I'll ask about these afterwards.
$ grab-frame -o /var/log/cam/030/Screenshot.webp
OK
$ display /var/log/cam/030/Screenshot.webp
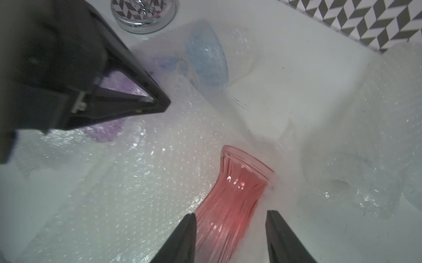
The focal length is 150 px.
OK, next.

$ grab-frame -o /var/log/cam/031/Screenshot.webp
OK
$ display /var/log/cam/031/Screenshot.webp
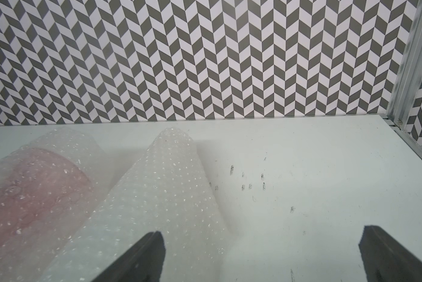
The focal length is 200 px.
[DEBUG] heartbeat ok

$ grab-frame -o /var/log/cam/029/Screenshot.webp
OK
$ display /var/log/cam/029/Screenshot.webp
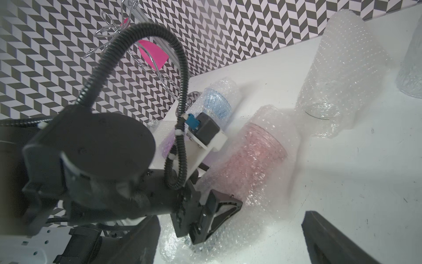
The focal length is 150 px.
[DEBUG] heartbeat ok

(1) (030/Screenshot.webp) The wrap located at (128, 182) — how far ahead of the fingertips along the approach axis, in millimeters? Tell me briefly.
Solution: Estimated 122 millimeters.
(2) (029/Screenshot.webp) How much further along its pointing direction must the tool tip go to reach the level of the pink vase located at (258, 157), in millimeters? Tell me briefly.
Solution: 136 millimeters.
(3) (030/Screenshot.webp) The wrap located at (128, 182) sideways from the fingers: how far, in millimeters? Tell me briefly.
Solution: About 149 millimeters to the left, I think.
